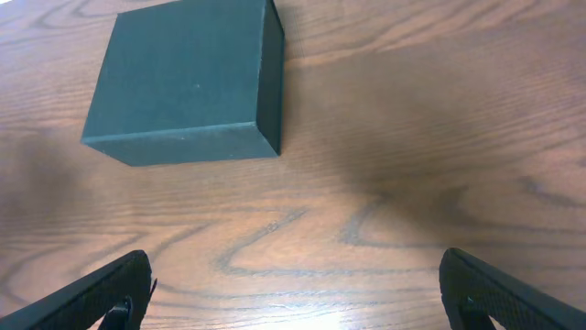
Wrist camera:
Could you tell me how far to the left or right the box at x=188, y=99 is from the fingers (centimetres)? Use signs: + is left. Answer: 10.3
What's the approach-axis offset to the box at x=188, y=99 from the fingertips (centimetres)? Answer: 22.2
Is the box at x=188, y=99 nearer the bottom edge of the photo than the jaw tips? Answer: no
